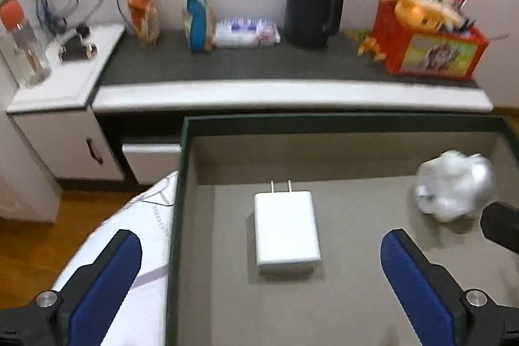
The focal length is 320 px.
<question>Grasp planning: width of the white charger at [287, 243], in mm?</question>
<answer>Around 39 millimeters across.</answer>
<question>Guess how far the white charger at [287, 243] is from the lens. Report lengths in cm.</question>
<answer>I'd say 18.7 centimeters.</answer>
